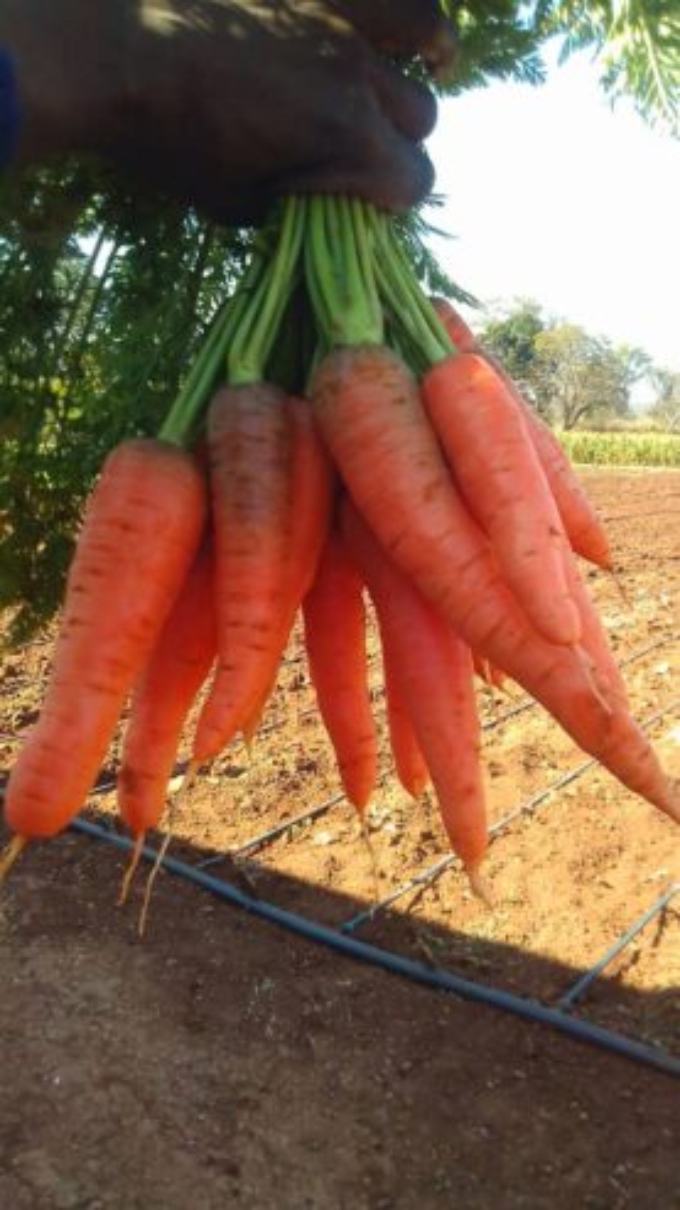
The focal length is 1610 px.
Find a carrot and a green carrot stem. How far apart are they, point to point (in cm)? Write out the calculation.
Carrot: pixel (440, 528), depth ≈ 57.4 cm
Green carrot stem: pixel (209, 362), depth ≈ 55.8 cm
Offset across the image ≈ 9.9 cm
Depth offset = 57.4 - 55.8 = 1.6 cm
Distance = sqrt(offset across the image^2 + depth offset^2) = sqrt(9.9^2 + 1.6^2) = 10.0 cm
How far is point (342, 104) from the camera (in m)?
0.543
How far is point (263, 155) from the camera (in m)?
0.546
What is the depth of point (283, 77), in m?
0.542
